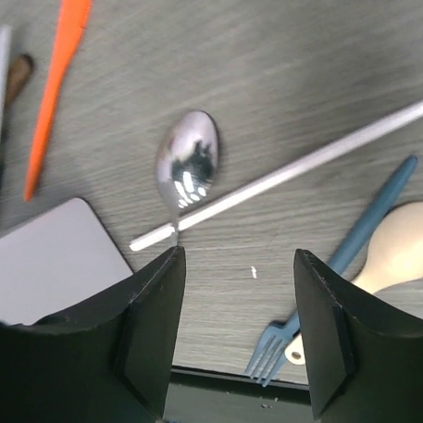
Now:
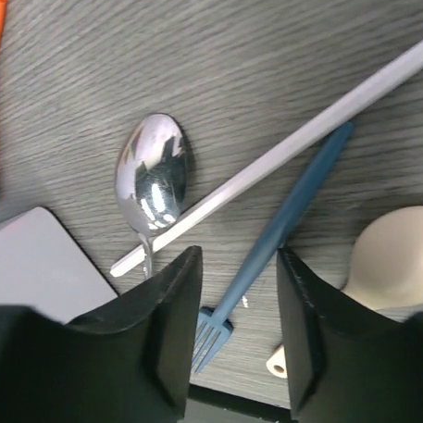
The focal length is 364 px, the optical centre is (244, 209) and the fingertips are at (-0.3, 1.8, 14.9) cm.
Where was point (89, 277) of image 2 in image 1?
[110, 260]
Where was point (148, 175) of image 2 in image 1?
[182, 166]
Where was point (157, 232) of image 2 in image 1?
[186, 210]
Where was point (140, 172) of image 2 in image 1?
[175, 162]
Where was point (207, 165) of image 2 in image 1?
[233, 152]
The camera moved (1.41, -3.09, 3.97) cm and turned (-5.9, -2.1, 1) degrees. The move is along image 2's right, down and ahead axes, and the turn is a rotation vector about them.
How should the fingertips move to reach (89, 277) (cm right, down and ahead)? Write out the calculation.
In image 1: (110, 260)
Lens distortion: small
Without the rotation = (110, 260) rotated by (5.9, 2.1, -1) degrees = (127, 224)
Shift in y = 224 - 277 = -53 px
Pixels from centre = 224 - 209 = 15 px
Depth = (focal length * move down - pixels from centre * move ahead) / shift = (364 * (-3.09) - 15 * 3.97) / (-53) = (-1124.76 - 59.55) / (-53) = -1184.31 / (-53) = 22.3 cm
Right of the camera = (x - centre x) * depth / focal length = (89 - 244) * 22.3 / 364 = -9.5 cm
Down from the camera = (y - centre y) * depth / focal length = (277 - 209) * 22.3 / 364 = 4.2 cm
From the fingertips = (right, down, depth) - fingertips = (-9.5, 4.2, 22.3) - (-0.3, 1.8, 14.9) = (-9.2, 2.4, 7.4) cm
Would the fingertips close on that exact spot? no
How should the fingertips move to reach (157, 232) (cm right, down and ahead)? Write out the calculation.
In image 1: (186, 210)
Lens distortion: small
Without the rotation = (186, 210) rotated by (5.9, 2.1, -1) degrees = (199, 173)
Shift in y = 173 - 232 = -59 px
Pixels from centre = 173 - 209 = -36 px
Depth = (focal length * move down - pixels from centre * move ahead) / shift = (364 * (-3.09) - (-36) * 3.97) / (-59) = (-1124.76 - (-142.92)) / (-59) = -981.84 / (-59) = 16.6 cm
Right of the camera = (x - centre x) * depth / focal length = (157 - 244) * 16.6 / 364 = -4.0 cm
Down from the camera = (y - centre y) * depth / focal length = (232 - 209) * 16.6 / 364 = 1.0 cm
From the fingertips = (right, down, depth) - fingertips = (-4.0, 1.0, 16.6) - (-0.3, 1.8, 14.9) = (-3.7, -0.8, 1.7) cm
Would the fingertips close on that exact spot? no
